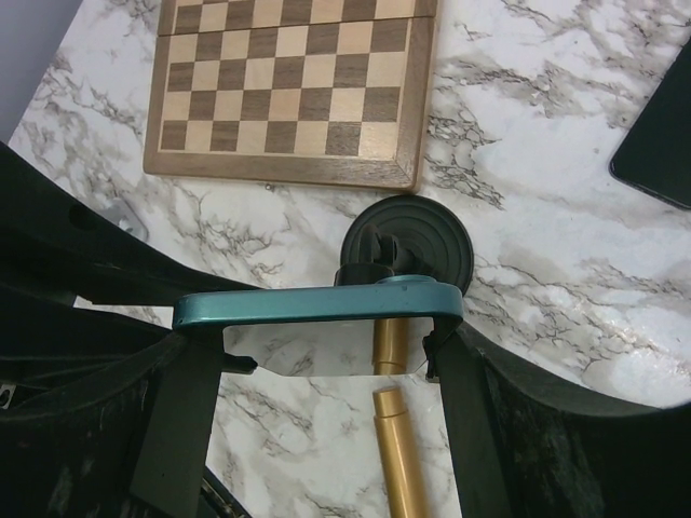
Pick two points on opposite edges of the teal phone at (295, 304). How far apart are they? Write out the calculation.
Real size ~ 6.9 cm
Edges: (175, 306), (462, 302)
Apparent size = sqrt((462 - 175)**2 + (306 - 302)**2) = 287 px
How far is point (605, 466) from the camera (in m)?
0.054
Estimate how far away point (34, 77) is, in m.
0.558
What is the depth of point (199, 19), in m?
0.421
